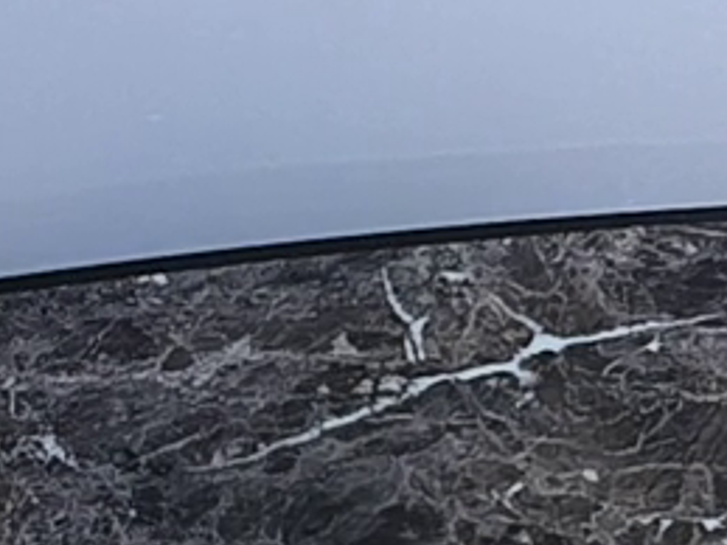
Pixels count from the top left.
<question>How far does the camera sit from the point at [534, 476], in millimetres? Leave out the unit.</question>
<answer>430</answer>
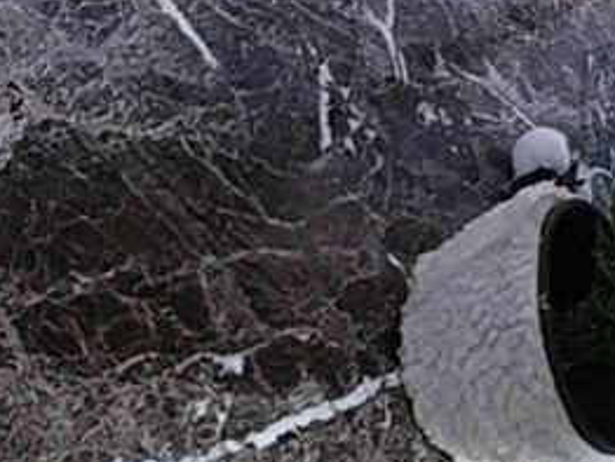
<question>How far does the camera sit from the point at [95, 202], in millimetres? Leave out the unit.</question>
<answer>222</answer>
